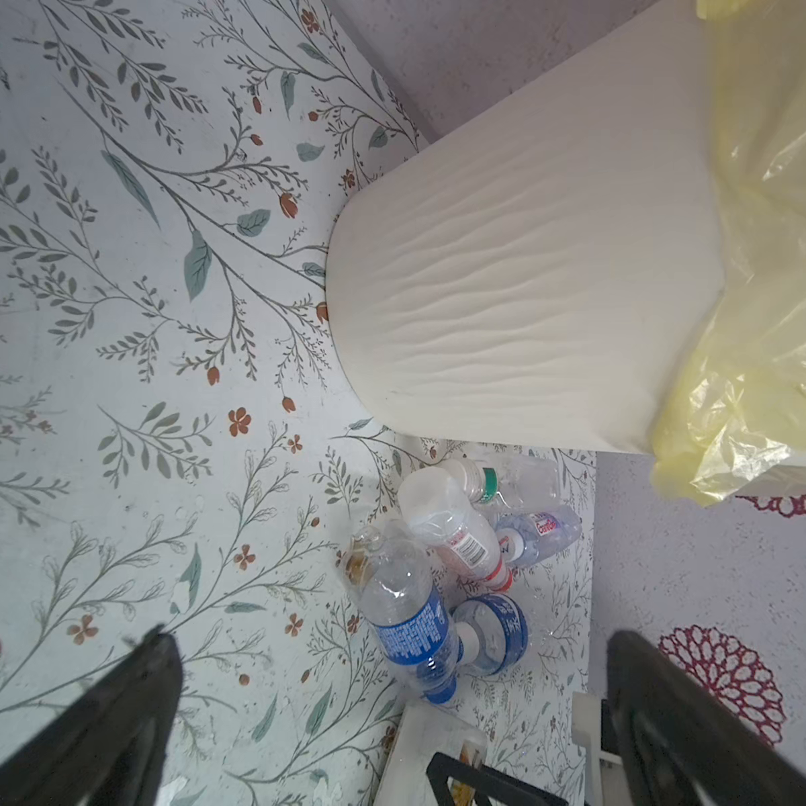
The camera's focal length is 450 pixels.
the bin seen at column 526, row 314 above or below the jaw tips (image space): Above.
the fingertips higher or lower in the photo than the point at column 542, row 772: Higher.
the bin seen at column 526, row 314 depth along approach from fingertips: 17.1 cm.
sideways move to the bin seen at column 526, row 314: Right 7.0 cm.
